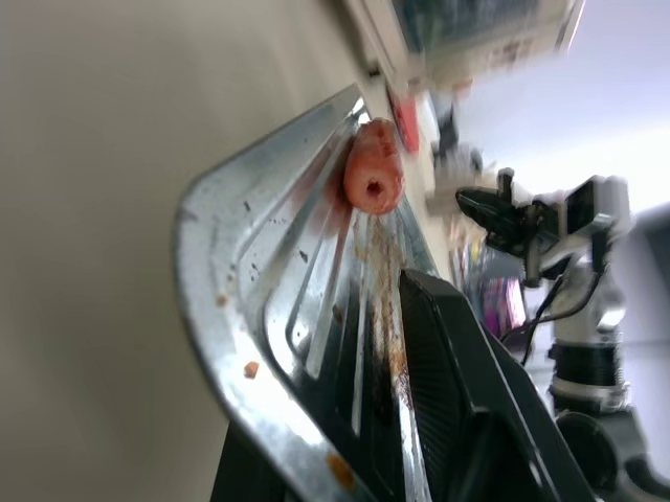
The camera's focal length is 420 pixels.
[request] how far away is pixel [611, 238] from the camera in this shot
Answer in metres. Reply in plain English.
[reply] Pixel [611, 238] has a depth from the camera of 0.322 metres.
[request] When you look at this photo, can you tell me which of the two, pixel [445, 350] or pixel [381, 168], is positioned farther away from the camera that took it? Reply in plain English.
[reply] Of pixel [445, 350] and pixel [381, 168], the one with the larger depth is pixel [381, 168].
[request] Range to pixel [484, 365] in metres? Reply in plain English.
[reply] In camera coordinates, pixel [484, 365] has a depth of 0.062 metres.
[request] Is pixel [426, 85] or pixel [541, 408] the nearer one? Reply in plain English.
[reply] In the comparison between pixel [426, 85] and pixel [541, 408], the closer to the camera is pixel [541, 408].
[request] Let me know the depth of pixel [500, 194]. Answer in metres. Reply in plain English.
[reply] In this image, the depth of pixel [500, 194] is roughly 0.404 metres.
